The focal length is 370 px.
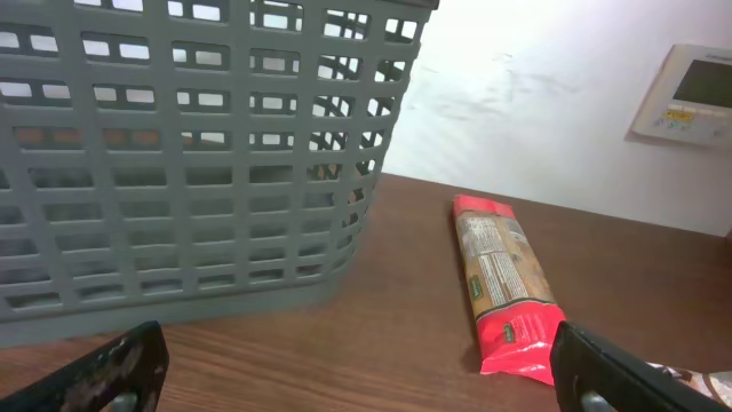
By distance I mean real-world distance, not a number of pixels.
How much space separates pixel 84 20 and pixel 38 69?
0.101 feet

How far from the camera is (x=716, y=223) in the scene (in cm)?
60.5

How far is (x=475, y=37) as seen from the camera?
20.47 inches

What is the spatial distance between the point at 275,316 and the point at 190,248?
4.07 inches

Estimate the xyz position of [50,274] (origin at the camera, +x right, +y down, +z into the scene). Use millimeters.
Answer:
(-194, 43, 228)

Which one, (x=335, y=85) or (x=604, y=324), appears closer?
(x=335, y=85)

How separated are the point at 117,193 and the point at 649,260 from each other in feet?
2.011

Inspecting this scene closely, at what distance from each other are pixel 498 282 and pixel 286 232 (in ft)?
0.690

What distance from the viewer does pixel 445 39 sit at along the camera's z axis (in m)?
0.526

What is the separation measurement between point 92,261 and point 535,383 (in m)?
0.338

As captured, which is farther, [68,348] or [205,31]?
[68,348]

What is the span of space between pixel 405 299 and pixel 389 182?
10.49 inches

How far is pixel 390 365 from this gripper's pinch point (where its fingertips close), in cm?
22.2

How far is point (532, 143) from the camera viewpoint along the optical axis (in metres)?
0.581

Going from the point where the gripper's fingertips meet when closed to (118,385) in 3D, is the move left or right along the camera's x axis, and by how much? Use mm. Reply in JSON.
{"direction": "left", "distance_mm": 48}

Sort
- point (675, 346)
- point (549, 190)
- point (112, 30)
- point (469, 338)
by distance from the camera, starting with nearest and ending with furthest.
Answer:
point (112, 30) → point (469, 338) → point (675, 346) → point (549, 190)

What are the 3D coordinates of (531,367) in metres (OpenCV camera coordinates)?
(0.134, 0.129, 0.292)

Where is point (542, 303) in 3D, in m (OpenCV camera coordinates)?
(0.157, 0.086, 0.322)

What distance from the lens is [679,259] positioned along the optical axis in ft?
1.704

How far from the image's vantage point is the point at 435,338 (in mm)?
327

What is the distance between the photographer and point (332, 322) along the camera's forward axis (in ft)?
1.068

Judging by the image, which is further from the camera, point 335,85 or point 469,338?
point 469,338

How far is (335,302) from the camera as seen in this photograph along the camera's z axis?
34.7 cm

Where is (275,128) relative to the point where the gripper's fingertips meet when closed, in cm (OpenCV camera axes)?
(-5.1, -7.9, 12.0)

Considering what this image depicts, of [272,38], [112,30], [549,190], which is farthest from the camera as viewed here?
[549,190]

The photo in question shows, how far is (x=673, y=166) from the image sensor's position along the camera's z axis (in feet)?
1.867

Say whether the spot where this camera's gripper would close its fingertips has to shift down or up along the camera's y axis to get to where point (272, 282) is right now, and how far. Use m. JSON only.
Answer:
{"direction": "down", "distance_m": 0.028}
